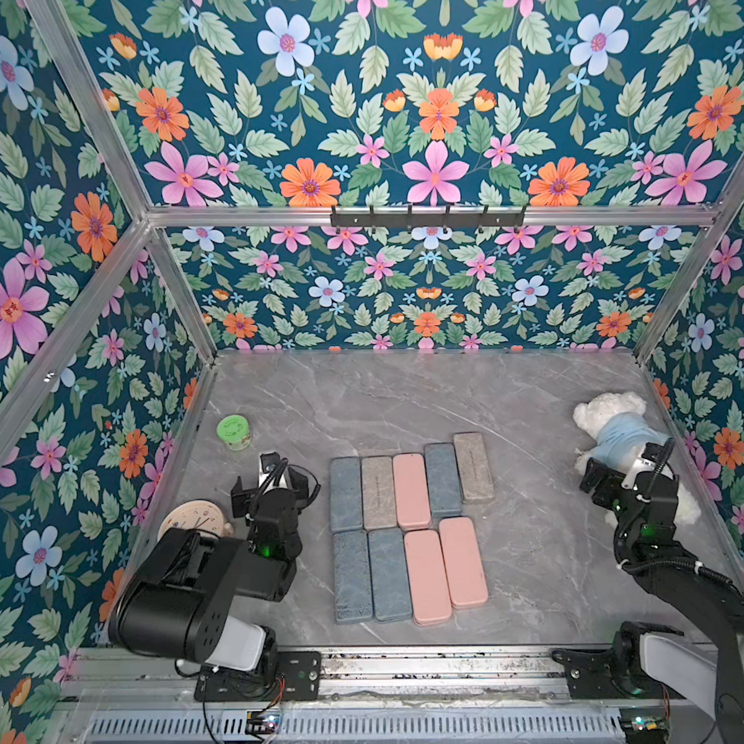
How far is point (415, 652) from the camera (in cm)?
77.8
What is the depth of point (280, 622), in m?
0.809
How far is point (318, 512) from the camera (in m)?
0.944
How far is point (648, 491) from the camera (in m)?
0.660
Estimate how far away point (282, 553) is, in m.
0.715
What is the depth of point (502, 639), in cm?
79.2
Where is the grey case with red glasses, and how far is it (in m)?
(345, 494), 0.930 m
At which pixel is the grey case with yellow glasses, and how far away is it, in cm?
(387, 549), 85.8 cm
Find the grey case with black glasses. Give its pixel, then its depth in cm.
(377, 472), 96.0 cm
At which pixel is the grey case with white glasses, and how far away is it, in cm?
(353, 600), 80.2 cm
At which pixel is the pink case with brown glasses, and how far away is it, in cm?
(410, 478), 95.4 cm
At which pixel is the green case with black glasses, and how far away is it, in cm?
(474, 475), 95.9 cm
